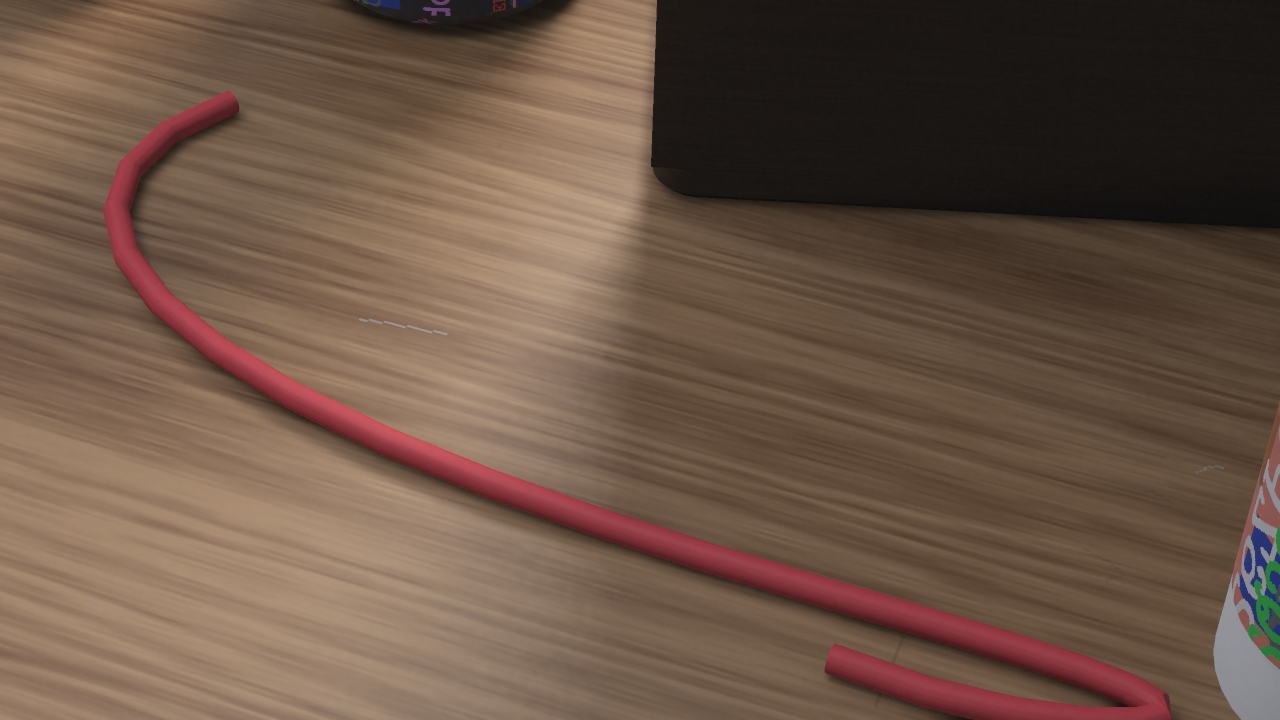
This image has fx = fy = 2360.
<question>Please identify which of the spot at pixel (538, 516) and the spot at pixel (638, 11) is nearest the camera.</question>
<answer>spot at pixel (538, 516)</answer>
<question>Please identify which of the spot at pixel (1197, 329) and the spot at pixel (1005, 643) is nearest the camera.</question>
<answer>spot at pixel (1005, 643)</answer>
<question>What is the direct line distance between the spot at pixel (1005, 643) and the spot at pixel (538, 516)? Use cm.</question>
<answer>7.6</answer>
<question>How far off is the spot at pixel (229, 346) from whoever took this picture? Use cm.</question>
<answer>39.9</answer>
